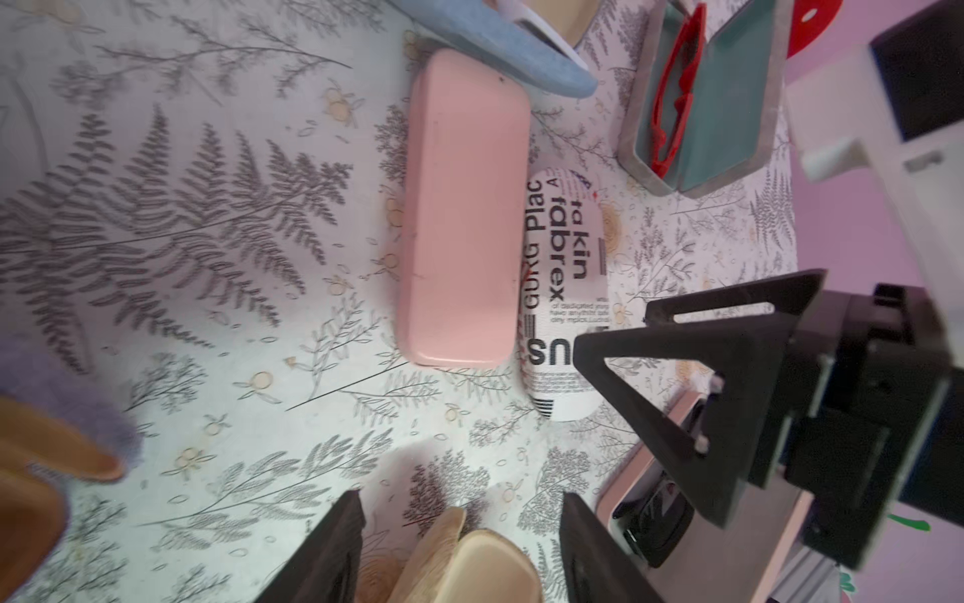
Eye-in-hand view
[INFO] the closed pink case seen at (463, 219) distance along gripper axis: 12.5 centimeters
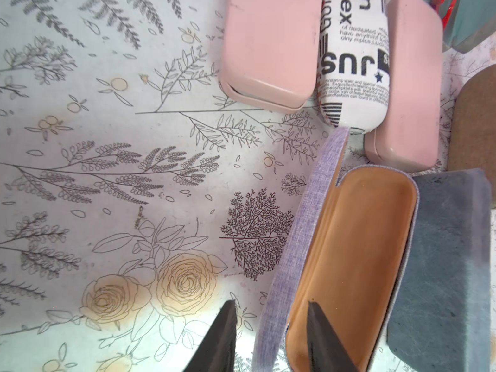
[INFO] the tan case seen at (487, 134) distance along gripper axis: 16.8 centimeters
